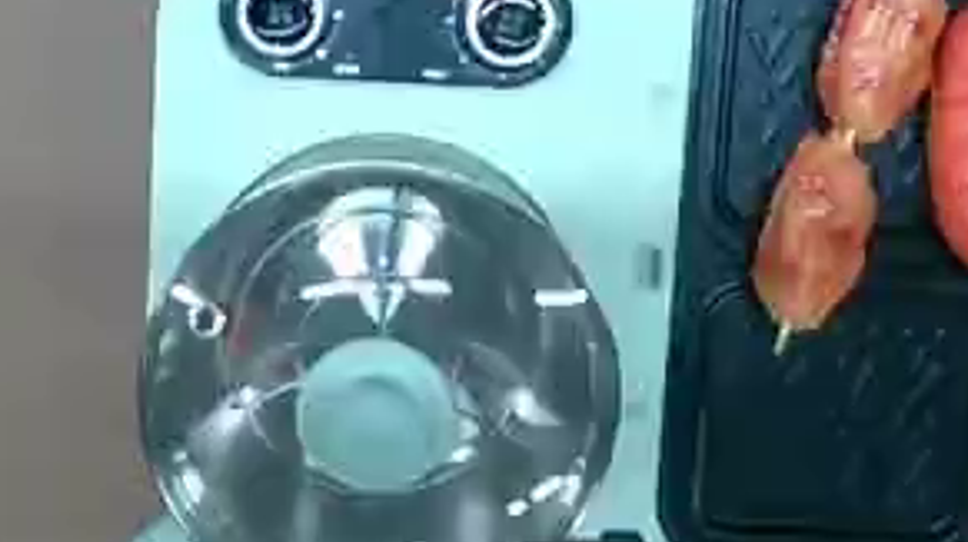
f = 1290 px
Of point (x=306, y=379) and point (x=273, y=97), point (x=306, y=379) is higher.
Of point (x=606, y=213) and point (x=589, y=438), point (x=589, y=438) is higher.
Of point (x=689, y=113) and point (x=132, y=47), point (x=132, y=47) is lower.
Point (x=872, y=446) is 0.047 m above the work surface.
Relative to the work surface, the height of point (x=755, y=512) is 0.047 m.
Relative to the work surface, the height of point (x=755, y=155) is 0.046 m.
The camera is 0.545 m above the work surface.
